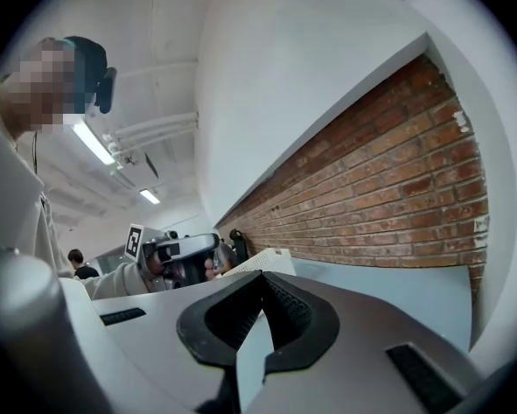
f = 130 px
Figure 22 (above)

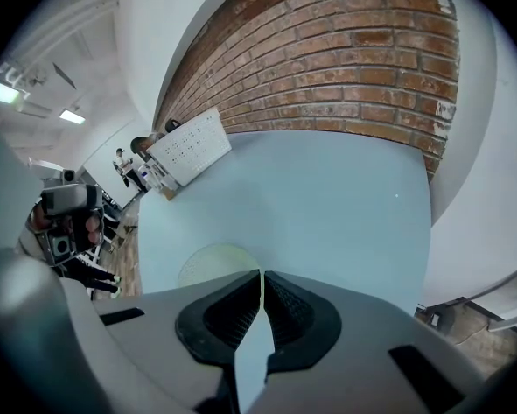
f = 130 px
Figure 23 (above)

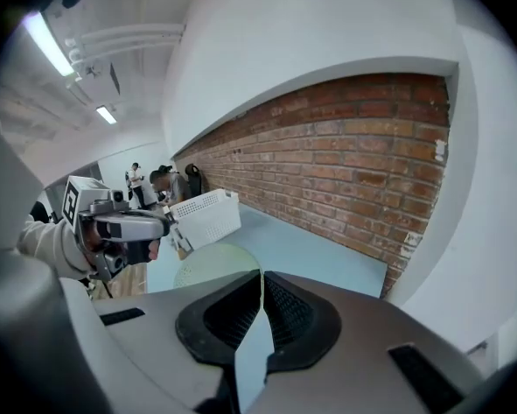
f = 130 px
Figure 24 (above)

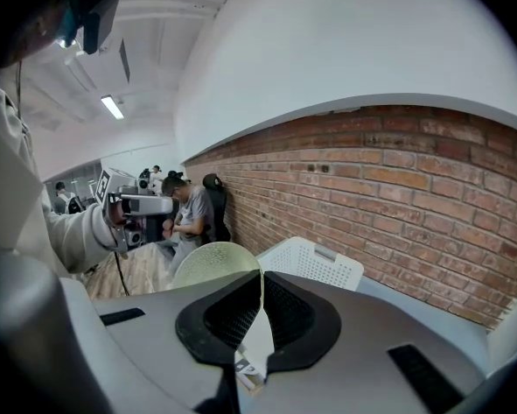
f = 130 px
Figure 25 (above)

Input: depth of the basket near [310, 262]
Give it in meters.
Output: 0.436 m
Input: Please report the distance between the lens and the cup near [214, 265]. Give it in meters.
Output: 0.122 m
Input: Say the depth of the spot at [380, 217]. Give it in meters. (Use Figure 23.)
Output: 0.186 m
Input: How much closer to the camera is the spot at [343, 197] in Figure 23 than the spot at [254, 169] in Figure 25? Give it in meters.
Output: 0.692 m
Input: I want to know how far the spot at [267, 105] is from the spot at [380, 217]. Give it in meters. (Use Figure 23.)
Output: 0.660 m
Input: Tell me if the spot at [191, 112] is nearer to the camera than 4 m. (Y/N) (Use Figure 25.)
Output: Y
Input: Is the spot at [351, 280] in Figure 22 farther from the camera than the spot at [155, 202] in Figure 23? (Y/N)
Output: N
